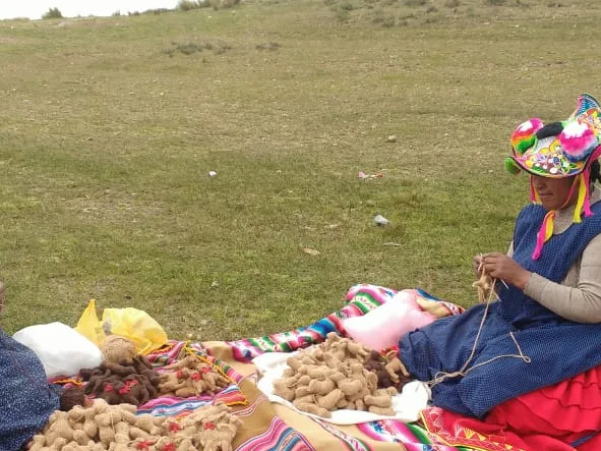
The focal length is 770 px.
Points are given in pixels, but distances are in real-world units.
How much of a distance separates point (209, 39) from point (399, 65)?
609 cm

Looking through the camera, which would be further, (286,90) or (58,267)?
(286,90)

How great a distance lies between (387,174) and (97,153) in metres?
3.71

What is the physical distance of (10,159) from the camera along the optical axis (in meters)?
9.38

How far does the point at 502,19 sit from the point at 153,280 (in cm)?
1545

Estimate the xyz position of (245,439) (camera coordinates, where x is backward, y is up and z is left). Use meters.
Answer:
(-3.51, -0.98, 0.25)

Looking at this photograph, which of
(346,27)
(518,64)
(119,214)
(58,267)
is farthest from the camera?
(346,27)

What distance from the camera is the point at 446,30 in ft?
61.3

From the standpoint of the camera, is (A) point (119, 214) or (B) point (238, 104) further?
(B) point (238, 104)

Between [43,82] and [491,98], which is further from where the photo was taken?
[43,82]

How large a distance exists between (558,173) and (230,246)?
343 centimetres

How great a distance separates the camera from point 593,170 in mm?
3636

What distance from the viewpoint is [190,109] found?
12.6 metres

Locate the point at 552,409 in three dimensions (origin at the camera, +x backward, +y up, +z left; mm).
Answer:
(-3535, -845, -1157)

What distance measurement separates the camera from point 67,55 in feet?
60.3

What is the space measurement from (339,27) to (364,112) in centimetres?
878

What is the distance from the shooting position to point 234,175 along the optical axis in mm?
8577

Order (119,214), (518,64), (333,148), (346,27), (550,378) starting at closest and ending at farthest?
(550,378) → (119,214) → (333,148) → (518,64) → (346,27)

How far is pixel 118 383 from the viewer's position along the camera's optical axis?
3.97 m

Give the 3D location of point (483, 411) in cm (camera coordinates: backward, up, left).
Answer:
(-367, -89, -87)

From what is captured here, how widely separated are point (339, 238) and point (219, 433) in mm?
3347

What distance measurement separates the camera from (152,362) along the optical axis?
14.5 ft

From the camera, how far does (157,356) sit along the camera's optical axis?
4.43 meters
